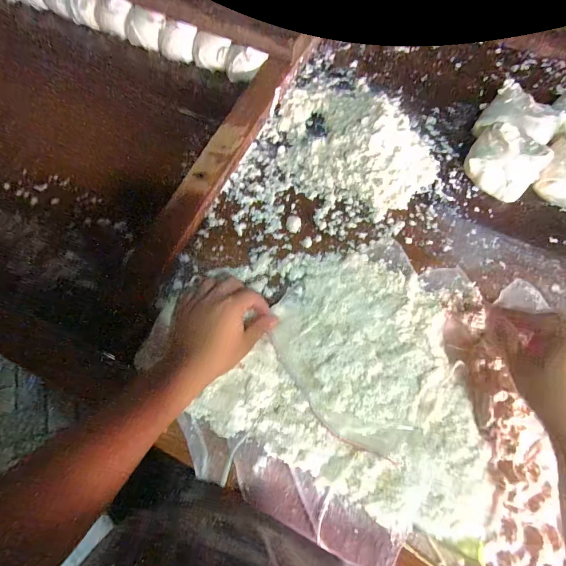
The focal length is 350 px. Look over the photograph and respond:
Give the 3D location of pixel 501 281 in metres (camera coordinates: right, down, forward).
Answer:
(0.253, -0.002, 0.404)

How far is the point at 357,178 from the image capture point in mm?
446

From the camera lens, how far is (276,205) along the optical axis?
444mm

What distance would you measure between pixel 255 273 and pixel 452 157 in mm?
308

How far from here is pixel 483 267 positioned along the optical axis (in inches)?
16.19

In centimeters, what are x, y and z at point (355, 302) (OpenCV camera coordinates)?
(8.1, 2.1, 38.8)

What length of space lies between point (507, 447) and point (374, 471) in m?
0.127

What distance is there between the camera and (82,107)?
549mm

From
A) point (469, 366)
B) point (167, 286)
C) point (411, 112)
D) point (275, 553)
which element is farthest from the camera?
point (411, 112)

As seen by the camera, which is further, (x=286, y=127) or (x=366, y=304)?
(x=286, y=127)

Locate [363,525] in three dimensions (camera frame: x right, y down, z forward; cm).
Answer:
(7.2, 21.5, 30.9)

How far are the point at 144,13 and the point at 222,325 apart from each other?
0.507 metres

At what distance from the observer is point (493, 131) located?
0.430m

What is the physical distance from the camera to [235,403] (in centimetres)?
34.3

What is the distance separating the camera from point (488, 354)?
0.357 m

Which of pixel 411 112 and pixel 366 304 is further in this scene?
pixel 411 112

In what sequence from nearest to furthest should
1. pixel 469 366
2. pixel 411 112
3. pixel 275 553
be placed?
pixel 275 553
pixel 469 366
pixel 411 112

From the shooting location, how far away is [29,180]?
0.460 metres

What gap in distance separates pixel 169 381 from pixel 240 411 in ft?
0.259

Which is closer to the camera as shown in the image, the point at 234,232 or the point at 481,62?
the point at 234,232

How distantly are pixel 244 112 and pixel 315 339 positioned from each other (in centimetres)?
30.7

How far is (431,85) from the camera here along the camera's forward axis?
511 millimetres

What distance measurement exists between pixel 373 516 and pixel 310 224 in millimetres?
310
